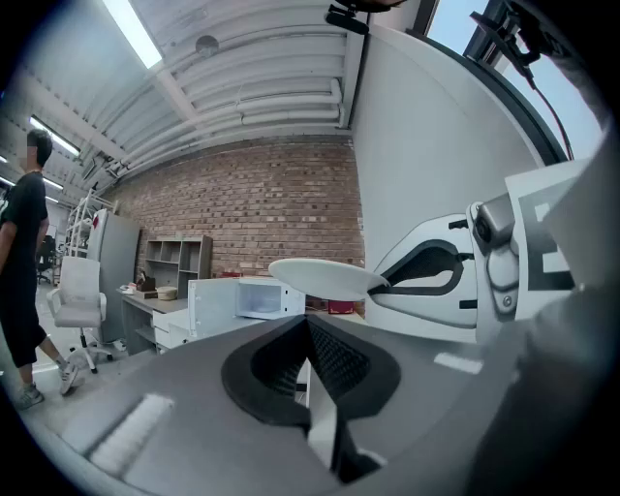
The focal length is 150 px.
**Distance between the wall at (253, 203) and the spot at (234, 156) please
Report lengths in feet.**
approx 2.3 feet

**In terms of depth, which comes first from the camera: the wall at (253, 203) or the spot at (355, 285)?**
The spot at (355, 285).

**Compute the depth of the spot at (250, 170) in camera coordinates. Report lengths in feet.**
Estimated at 4.4 feet.

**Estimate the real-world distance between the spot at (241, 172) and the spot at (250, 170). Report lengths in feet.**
Close to 0.3 feet.

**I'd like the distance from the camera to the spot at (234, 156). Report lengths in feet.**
4.6 feet, roughly.

